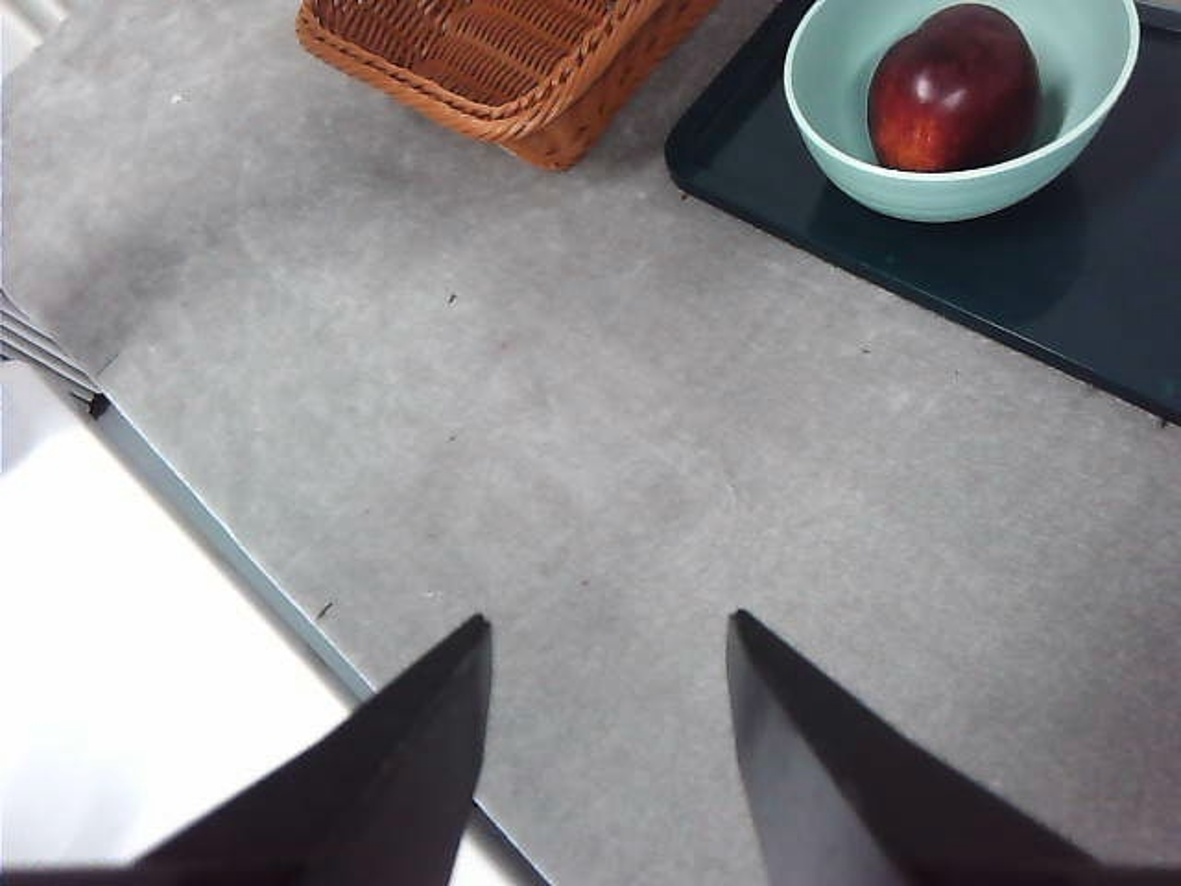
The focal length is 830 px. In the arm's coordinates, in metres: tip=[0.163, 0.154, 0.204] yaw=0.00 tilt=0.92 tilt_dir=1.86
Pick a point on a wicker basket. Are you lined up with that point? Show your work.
Wicker basket: pixel (445, 69)
Going straight down, the gripper lands at: (794, 784)
Gap right in the picture ≈ -0.152 m
Gap up in the picture ≈ 0.374 m
Picture right, in the arm's axes = (cos(yaw), sin(yaw)) = (cos(0.00), sin(0.00)) = (1.000, 0.000)
Picture up, in the arm's axes = (-sin(yaw), cos(yaw)) = (0.000, 1.000)
Move = gap right · picture right + gap up · picture up = -0.152 · (1.000, 0.000) + 0.374 · (0.000, 1.000) = (-0.152, 0.374) m
New position = tip + move = (0.163, 0.154) + (-0.152, 0.374) = (0.011, 0.528) m
Length of the move = √((-0.152)² + 0.374²) = 0.404 m
Lined up (within 0.02 m)? 0.404 ≥ 0.02, so no
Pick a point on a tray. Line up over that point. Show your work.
Tray: pixel (1063, 275)
Going straight down, the gripper lands at: (794, 784)
Gap right in the picture ≈ 0.119 m
Gap up in the picture ≈ 0.174 m
Picture right, in the arm's axes = (cos(yaw), sin(yaw)) = (cos(0.00), sin(0.00)) = (1.000, 0.000)
Picture up, in the arm's axes = (-sin(yaw), cos(yaw)) = (0.000, 1.000)
Move = gap right · picture right + gap up · picture up = 0.119 · (1.000, 0.000) + 0.174 · (0.000, 1.000) = (0.119, 0.174) m
New position = tip + move = (0.163, 0.154) + (0.119, 0.174) = (0.282, 0.328) m
Length of the move = √(0.119² + 0.174²) = 0.211 m
Lined up already (within 0.02 m)? 0.211 ≥ 0.02, so no
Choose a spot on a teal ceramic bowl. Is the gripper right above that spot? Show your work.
Teal ceramic bowl: pixel (1084, 41)
Going straight down, the gripper lands at: (794, 784)
Gap right in the picture ≈ 0.138 m
Gap up in the picture ≈ 0.248 m
Picture right, in the arm's axes = (cos(yaw), sin(yaw)) = (cos(0.00), sin(0.00)) = (1.000, 0.000)
Picture up, in the arm's axes = (-sin(yaw), cos(yaw)) = (0.000, 1.000)
Move = gap right · picture right + gap up · picture up = 0.138 · (1.000, 0.000) + 0.248 · (0.000, 1.000) = (0.138, 0.248) m
New position = tip + move = (0.163, 0.154) + (0.138, 0.248) = (0.301, 0.402) m
Length of the move = √(0.138² + 0.248²) = 0.284 m
Lined up (within 0.02 m)? 0.284 ≥ 0.02, so no
